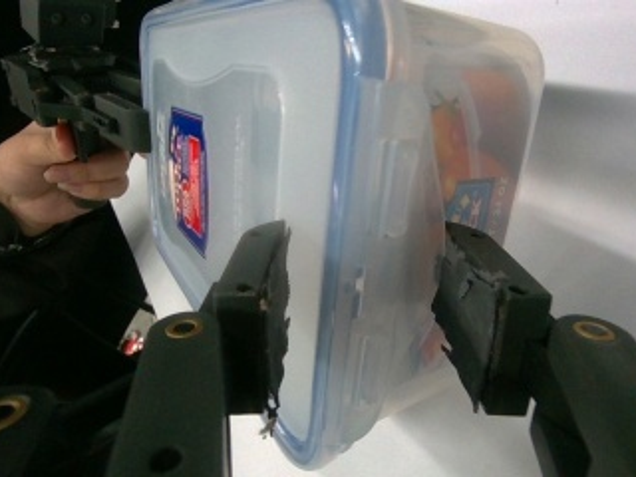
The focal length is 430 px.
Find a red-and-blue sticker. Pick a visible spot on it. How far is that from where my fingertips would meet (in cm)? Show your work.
Where the fingertips would meet: at (353, 263), depth ≈ 11.2 cm
Red-and-blue sticker: at (187, 144), depth ≈ 19.4 cm
Forward = object depth − fingertip depth = 19.4 − 11.2 = 8.2 cm
Right of the fingertips ≈ -6.8 cm
Down from the fingertips ≈ -4.9 cm
Distance = √(forward² + right² + down²) = √(8.2² + (-6.8)² + (-4.9)²) = 11.7 cm
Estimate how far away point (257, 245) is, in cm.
9.1
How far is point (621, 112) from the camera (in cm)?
14.6
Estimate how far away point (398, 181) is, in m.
0.085
